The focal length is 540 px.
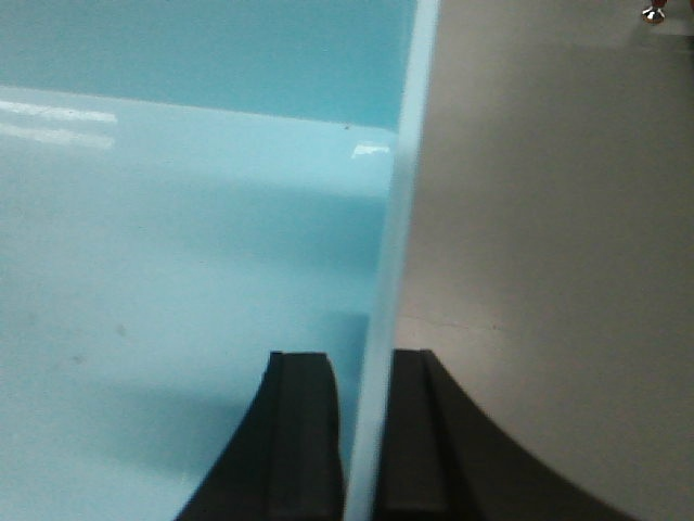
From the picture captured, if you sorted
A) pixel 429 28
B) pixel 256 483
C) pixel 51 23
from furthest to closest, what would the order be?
pixel 51 23 > pixel 429 28 > pixel 256 483

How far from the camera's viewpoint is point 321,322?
0.672 ft

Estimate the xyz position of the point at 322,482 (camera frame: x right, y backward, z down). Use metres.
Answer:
(-0.003, -0.074, 0.033)

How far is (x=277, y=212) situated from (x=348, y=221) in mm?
28

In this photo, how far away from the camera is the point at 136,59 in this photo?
20.2 centimetres

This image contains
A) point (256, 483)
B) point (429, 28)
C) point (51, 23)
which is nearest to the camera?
point (256, 483)

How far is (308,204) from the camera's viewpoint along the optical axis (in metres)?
0.21

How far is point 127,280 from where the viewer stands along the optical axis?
0.21 m

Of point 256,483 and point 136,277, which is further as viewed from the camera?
point 136,277

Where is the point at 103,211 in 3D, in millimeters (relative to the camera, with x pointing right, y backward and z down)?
(-94, -209, -12)

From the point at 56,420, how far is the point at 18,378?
0.073 ft

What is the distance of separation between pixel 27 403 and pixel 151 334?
0.165ft

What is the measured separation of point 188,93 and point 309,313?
99mm

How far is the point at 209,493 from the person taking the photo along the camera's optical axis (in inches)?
2.79

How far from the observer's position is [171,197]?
0.684 feet

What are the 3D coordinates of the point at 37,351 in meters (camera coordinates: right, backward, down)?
(-0.117, -0.205, 0.041)

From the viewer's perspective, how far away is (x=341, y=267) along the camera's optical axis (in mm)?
210

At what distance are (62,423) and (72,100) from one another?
127 mm

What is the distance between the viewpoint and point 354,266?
21.1 centimetres

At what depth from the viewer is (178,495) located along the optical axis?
0.627ft

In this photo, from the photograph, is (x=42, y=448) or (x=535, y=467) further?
(x=42, y=448)

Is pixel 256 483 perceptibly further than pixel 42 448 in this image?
No
